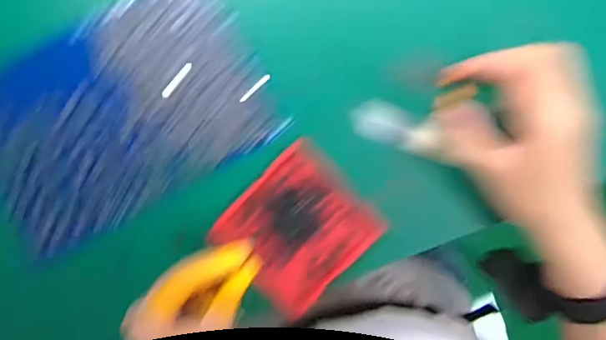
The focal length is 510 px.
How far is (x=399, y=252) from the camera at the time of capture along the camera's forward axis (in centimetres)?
43.8

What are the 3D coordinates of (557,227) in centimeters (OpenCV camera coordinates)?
(17.4, 3.9, 34.7)

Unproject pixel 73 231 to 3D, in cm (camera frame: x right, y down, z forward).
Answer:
(-18.4, 4.9, 40.6)

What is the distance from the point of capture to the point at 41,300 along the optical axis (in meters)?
0.416

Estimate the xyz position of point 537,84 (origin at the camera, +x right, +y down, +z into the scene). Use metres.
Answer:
(0.149, -0.054, 0.322)

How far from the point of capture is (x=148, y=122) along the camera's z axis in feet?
1.321

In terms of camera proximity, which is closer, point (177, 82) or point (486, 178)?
point (486, 178)

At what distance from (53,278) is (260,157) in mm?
195

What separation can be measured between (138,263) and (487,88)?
0.968ft

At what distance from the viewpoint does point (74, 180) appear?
15.91 inches

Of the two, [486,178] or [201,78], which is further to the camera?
[201,78]

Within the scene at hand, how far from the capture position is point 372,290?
538 mm

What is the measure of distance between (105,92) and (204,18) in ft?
0.319

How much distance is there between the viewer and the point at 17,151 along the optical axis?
1.318 feet

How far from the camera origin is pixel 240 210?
1.316ft

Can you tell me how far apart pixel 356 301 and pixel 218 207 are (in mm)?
204

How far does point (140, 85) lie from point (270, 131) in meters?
0.108

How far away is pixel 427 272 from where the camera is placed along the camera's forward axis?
62.0 centimetres

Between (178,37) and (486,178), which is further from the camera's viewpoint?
(178,37)

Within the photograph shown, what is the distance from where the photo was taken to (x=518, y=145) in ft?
1.096

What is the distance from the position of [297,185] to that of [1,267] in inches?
9.79
